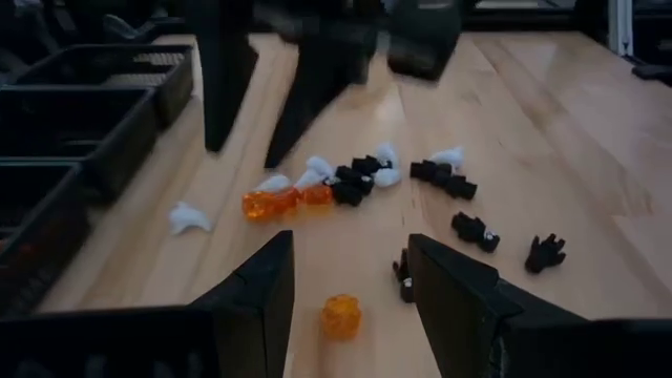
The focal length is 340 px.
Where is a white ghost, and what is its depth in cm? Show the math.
Pixel: (187, 216)
Endpoints: (170, 219), (205, 215)
Span in the image = sqrt((205 - 170)^2 + (219 - 215)^2) = 35 px
Physical span: about 2.4 cm
Depth = focal length * physical span / span in the image = 340 * 2.4 / 35 = 23.3 cm
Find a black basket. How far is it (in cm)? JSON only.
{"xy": [43, 210], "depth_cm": 19.7}
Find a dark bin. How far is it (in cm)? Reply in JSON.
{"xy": [106, 66], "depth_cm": 40.3}
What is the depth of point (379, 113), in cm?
36.8
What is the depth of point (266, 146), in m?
0.33
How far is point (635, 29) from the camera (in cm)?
49.0
